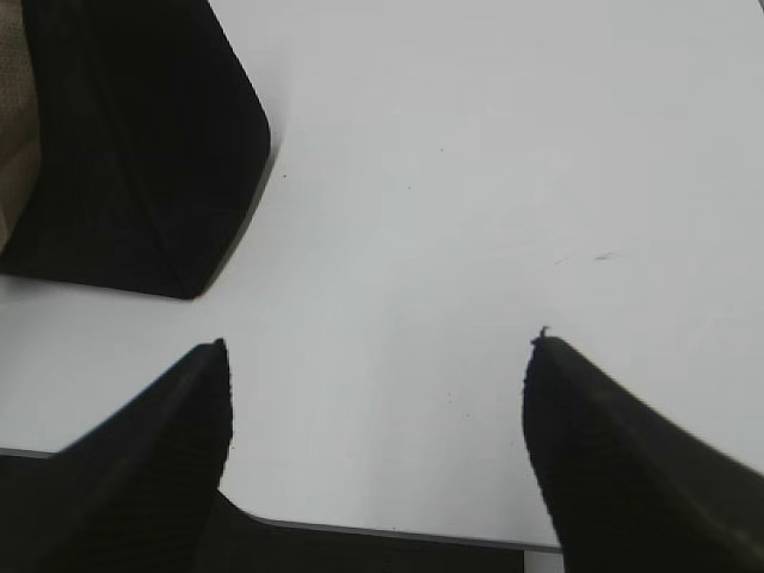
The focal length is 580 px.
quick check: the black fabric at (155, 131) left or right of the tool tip left
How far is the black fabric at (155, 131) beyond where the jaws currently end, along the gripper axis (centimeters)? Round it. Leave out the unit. 23
